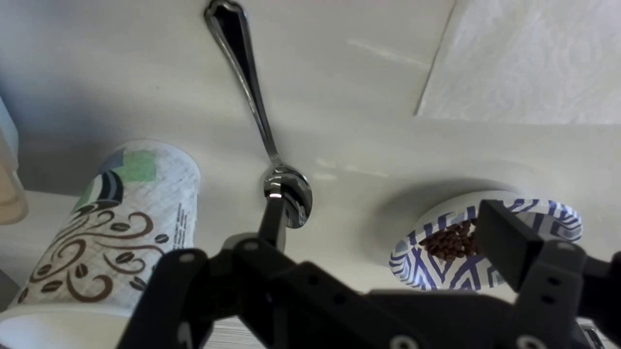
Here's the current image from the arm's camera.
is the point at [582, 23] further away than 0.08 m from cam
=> yes
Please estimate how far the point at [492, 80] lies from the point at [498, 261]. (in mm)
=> Looks like 113 mm.
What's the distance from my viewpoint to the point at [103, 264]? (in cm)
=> Looks like 16.3 cm.
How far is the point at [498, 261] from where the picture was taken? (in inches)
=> Close to 5.6 in.
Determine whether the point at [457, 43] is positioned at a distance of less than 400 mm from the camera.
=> yes
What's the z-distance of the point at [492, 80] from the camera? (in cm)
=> Maybe 20.5 cm.
